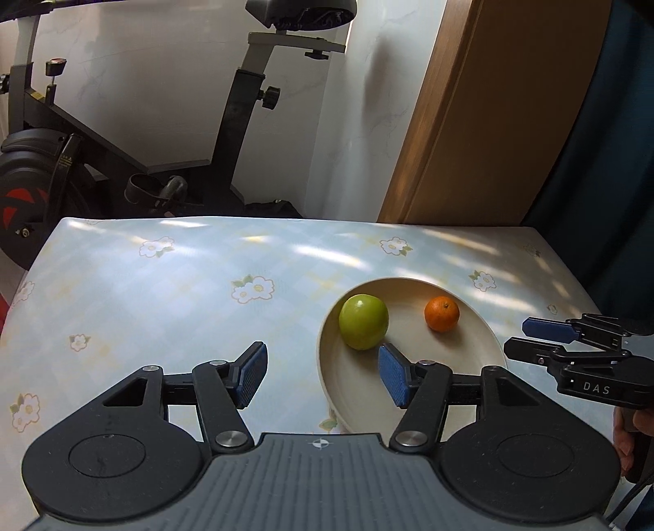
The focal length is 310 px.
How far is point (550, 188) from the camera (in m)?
0.487
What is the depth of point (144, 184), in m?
0.492
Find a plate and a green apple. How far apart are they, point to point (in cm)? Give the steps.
Plate: at (357, 395), depth ≈ 24.8 cm
Green apple: at (364, 314), depth ≈ 26.1 cm
Gap across the image ≈ 7.0 cm
Depth gap = 26.1 − 24.8 = 1.3 cm
Total distance = √(gap across the image² + depth gap²) = √(7.0² + 1.3²) = 7.1 cm
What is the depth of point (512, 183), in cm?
46.3
